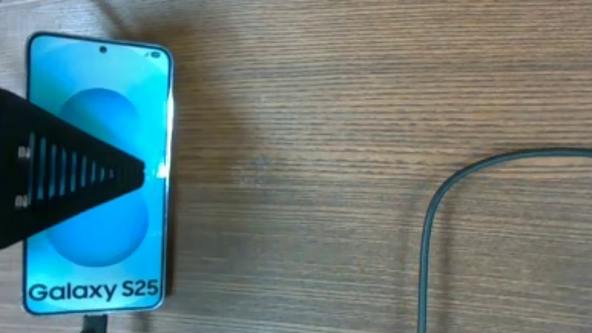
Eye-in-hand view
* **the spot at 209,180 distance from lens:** 28 cm.
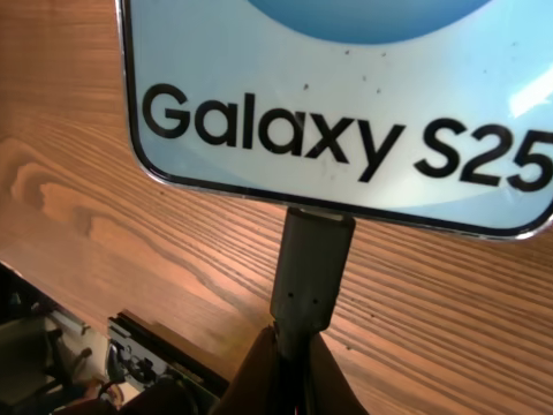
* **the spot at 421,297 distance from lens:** 27 cm.
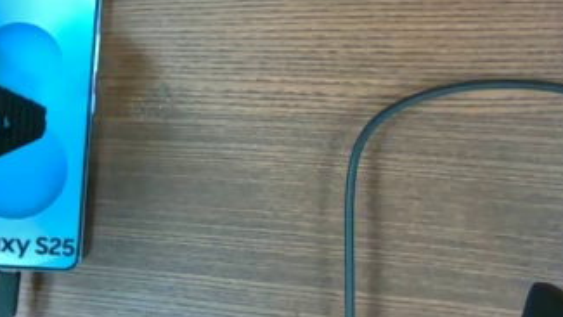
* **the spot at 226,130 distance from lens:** 26 cm.
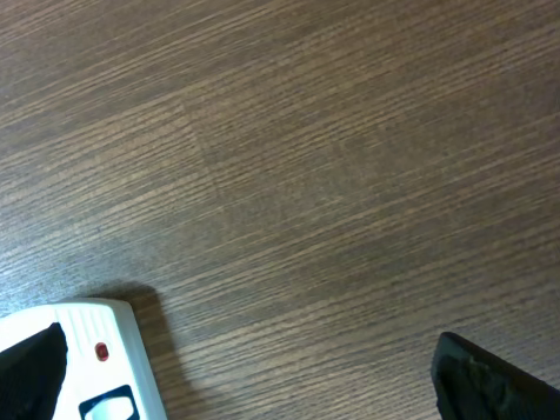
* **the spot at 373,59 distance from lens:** 18 cm.
